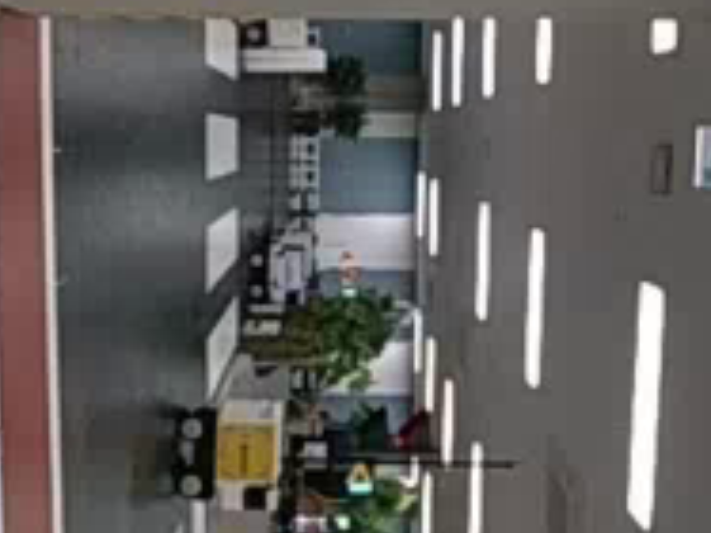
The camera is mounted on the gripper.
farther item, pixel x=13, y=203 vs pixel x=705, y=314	pixel x=705, y=314
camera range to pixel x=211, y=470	5.6 m
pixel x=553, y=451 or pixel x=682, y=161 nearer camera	pixel x=682, y=161
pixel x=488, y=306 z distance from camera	8.8 m
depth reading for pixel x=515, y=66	7.5 m
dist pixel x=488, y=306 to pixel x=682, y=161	5.0 m
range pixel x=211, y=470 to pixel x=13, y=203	3.3 m
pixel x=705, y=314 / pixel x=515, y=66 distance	4.3 m
